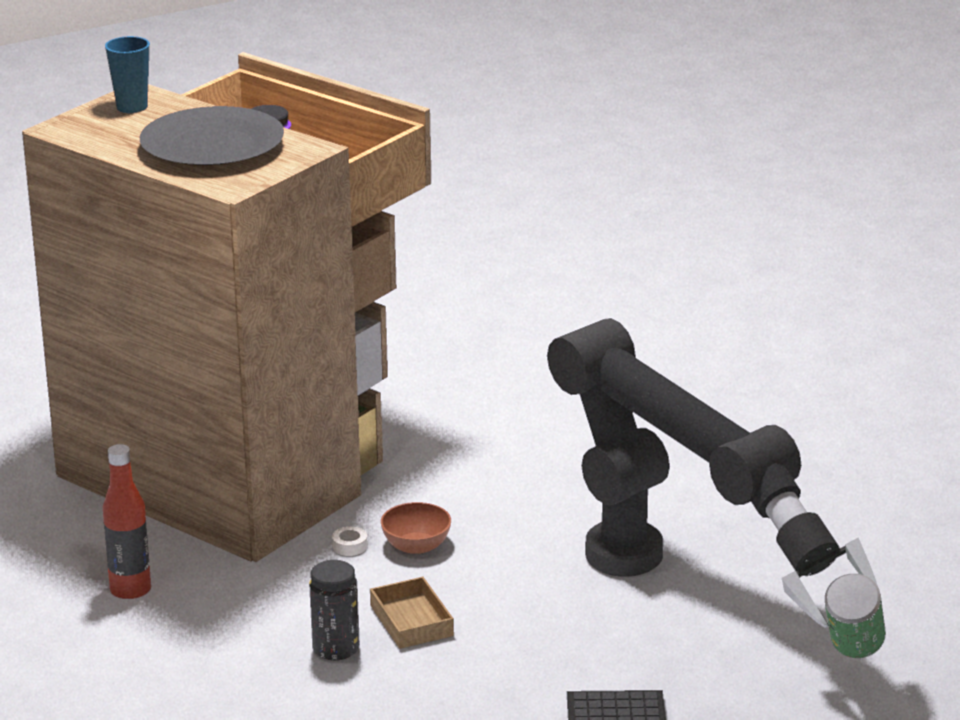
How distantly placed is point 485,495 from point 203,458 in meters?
0.46

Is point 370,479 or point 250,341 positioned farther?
point 370,479

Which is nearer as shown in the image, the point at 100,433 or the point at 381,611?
the point at 381,611

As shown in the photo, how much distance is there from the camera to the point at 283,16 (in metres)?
5.90

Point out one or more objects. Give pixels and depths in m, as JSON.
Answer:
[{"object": "cup", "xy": [129, 72], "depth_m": 3.922}, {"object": "tray", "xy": [411, 612], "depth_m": 3.824}]

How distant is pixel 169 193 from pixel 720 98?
197.7 cm

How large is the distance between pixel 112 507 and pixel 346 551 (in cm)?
36.6

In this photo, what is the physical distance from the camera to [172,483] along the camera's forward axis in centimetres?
399.7

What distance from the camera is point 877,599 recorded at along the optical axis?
138.71 inches

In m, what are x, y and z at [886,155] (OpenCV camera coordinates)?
(0.787, -0.396, 5.212)

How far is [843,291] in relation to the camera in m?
4.70

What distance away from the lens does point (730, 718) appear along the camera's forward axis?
3597 mm

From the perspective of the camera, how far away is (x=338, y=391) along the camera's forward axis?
3.99 m

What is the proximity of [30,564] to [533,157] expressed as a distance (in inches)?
64.40

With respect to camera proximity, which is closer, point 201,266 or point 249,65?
point 201,266

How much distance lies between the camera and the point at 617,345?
3837 mm

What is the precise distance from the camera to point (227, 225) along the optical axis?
12.127 feet

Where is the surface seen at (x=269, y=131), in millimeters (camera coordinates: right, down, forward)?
(-302, -328, 3861)
